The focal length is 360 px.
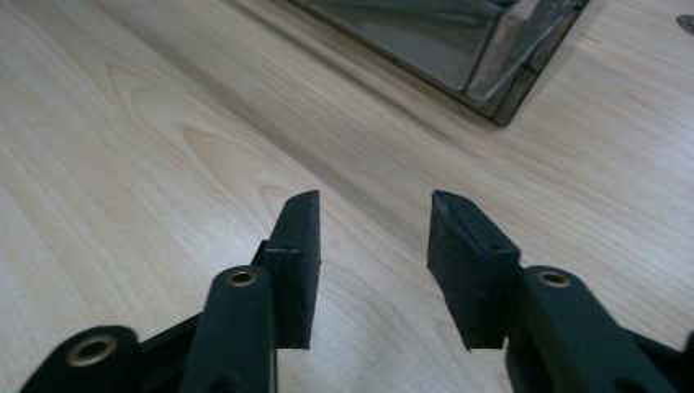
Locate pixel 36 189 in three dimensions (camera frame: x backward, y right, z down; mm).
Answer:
(-156, -137, -3)

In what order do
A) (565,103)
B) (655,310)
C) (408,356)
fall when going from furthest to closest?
(565,103) → (655,310) → (408,356)

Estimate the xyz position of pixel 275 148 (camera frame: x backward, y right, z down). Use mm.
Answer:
(-183, -36, -25)

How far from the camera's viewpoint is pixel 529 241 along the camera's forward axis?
0.167m

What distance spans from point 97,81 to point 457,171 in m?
0.205

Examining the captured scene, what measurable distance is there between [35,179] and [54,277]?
0.174 feet

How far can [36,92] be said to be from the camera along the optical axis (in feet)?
0.616

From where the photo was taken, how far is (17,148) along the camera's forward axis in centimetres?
16.7

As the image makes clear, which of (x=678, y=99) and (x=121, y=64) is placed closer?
(x=121, y=64)

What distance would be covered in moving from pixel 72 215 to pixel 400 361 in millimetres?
148

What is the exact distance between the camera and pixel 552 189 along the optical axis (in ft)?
0.614

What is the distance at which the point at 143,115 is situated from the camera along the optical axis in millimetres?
186

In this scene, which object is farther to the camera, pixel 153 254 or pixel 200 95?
pixel 200 95

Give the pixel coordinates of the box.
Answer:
(500, 49)

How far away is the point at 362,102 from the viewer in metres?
0.210

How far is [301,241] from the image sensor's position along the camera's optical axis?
7.5cm

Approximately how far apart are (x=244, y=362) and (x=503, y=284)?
0.053m

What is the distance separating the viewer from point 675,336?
14.8 centimetres
